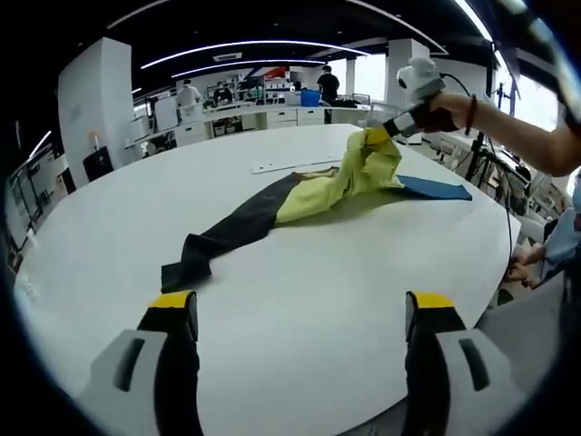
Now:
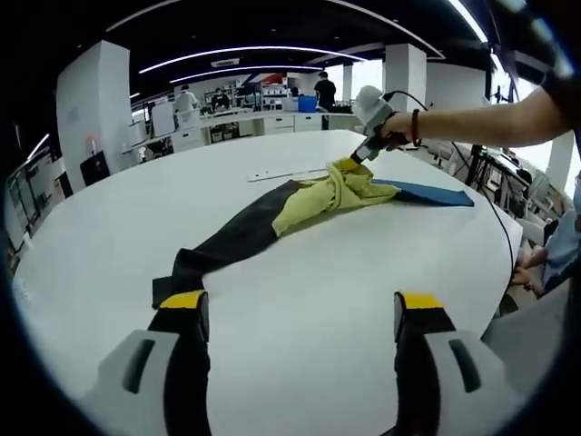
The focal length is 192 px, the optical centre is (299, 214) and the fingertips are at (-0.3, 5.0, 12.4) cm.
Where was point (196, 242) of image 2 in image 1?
[204, 228]
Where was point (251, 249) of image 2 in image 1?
[256, 235]
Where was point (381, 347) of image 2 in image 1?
[382, 342]
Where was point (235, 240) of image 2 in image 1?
[241, 226]
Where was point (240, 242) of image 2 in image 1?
[246, 228]
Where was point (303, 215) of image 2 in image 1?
[307, 206]
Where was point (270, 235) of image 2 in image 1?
[275, 223]
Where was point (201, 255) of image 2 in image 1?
[209, 240]
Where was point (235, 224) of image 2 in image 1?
[242, 212]
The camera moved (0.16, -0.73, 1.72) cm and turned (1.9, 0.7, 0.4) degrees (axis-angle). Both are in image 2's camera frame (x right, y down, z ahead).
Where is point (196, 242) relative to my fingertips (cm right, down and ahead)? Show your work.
In image 1: (204, 228)
Lens distortion: too large to triangulate
Estimated depth ≈ 31.7 cm
Right of the camera ≈ -19.0 cm
Down from the camera ≈ 5.2 cm
Offset = (right, down, depth) - fingertips = (-19.0, 5.2, 31.7) - (-0.3, 5.0, 12.4) = (-18.7, 0.2, 19.3) cm
If I closed now, would that point be between the fingertips? no
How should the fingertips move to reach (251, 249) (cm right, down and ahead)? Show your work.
In image 1: (256, 235)
Lens distortion: small
Corrected for the turn = (256, 235) rotated by (-1.9, -0.7, -0.4) degrees = (254, 242)
Disparity in y = 242 - 249 = -7 px, too small to triangulate
Estimated depth ≈ 29.5 cm
Right of the camera ≈ -7.6 cm
Down from the camera ≈ 5.6 cm
Offset = (right, down, depth) - fingertips = (-7.6, 5.6, 29.5) - (-0.3, 5.0, 12.4) = (-7.3, 0.6, 17.1) cm
If I closed now, would that point be between the fingertips? no
